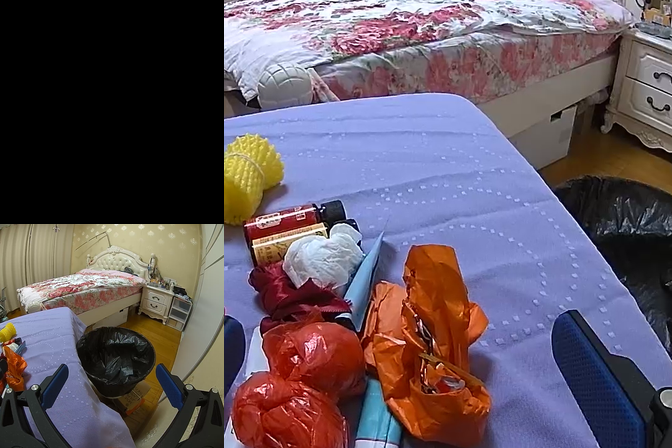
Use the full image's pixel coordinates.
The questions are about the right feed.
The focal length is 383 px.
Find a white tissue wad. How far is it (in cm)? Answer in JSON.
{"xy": [324, 260], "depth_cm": 19.6}
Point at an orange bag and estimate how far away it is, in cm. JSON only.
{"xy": [436, 356], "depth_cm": 14.5}
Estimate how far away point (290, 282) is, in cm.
20.2
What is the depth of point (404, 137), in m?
0.367
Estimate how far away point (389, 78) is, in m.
0.731
